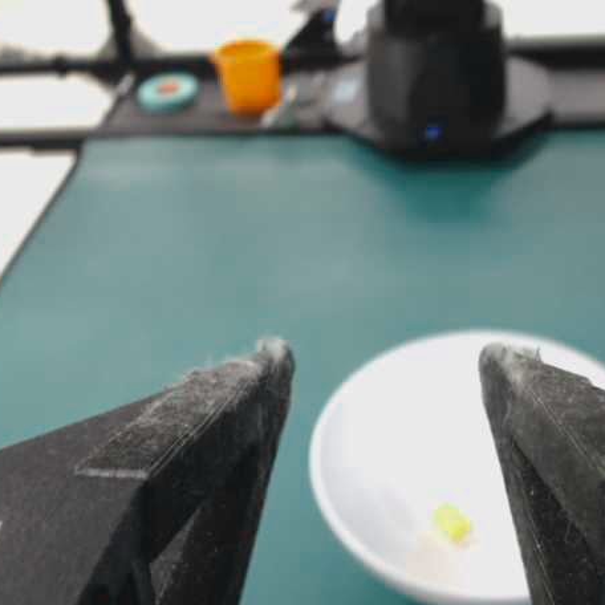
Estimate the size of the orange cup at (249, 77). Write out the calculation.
True size ≈ 5.3 cm
Opposite edges: (219, 77), (279, 77)
Size in the image = 279 - 219 = 60 px
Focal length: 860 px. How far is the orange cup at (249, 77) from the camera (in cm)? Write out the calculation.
Distance = focal length * true size / size in the image = 860 * 5.3 / 60 = 76.0 cm
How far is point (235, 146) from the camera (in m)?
0.758
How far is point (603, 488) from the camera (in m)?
0.095
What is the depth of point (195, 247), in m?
0.631
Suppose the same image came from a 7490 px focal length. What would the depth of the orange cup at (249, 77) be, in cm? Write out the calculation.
Distance = focal length * true size / size in the image = 7490 * 5.3 / 60 = 661.6 cm
